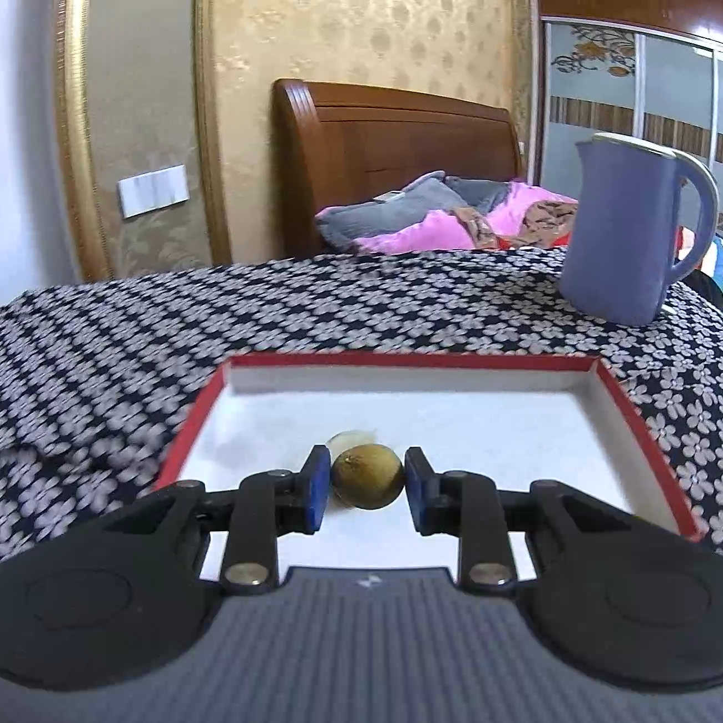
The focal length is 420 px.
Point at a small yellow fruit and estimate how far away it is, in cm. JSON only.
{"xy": [368, 473], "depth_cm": 13.0}
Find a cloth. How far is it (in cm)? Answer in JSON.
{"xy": [65, 400], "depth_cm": 32.2}
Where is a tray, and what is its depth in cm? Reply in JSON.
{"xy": [516, 420], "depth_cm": 30.3}
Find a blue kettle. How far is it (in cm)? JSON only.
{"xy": [618, 272], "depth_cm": 43.2}
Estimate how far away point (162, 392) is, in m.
0.336
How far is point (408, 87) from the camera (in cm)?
144.6
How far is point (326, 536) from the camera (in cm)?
22.5
